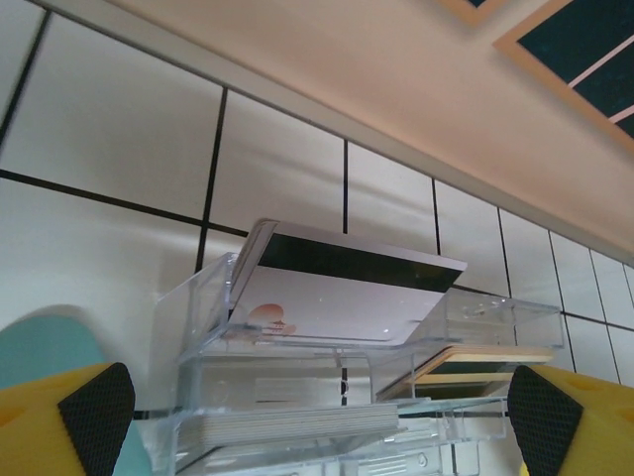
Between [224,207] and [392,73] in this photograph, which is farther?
[392,73]

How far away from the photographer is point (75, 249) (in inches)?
7.21

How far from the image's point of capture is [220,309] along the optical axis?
0.127 metres

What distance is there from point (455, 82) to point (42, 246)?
29.0 cm

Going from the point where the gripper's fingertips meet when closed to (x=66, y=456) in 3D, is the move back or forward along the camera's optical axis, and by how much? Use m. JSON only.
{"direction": "back", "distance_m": 0.021}

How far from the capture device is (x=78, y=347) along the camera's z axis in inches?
6.45

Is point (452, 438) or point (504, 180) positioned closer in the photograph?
point (452, 438)

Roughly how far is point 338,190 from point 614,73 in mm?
224

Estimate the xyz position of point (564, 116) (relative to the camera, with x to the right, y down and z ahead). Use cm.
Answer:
(21.3, -10.6, 33.2)

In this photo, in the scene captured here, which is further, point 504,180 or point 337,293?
point 504,180

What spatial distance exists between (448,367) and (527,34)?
0.227 meters

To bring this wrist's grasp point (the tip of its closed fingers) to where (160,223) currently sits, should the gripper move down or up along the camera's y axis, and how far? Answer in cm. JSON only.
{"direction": "up", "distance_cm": 4.3}

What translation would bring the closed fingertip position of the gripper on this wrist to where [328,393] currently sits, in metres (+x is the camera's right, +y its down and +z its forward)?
(0.007, 0.058, 0.142)

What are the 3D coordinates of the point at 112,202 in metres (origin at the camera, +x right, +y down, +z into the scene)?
(-0.103, -0.019, 0.198)

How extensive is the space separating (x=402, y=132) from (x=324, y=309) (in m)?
0.248

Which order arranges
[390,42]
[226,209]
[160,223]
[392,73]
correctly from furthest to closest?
[392,73] > [390,42] > [226,209] > [160,223]

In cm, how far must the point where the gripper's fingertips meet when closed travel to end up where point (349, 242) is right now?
4.9

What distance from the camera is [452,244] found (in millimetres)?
345

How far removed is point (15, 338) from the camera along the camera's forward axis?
0.158 m

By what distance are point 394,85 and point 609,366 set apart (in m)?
0.411

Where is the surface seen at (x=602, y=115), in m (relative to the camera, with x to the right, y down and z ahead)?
(0.245, -0.106, 0.331)

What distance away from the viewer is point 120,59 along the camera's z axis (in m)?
0.222

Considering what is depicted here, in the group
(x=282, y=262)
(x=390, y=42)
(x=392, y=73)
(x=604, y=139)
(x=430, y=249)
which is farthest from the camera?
(x=604, y=139)

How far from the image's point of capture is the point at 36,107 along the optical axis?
19.1 centimetres

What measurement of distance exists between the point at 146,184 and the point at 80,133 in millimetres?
40

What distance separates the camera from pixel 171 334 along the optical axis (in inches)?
7.71

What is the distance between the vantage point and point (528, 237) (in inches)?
16.72
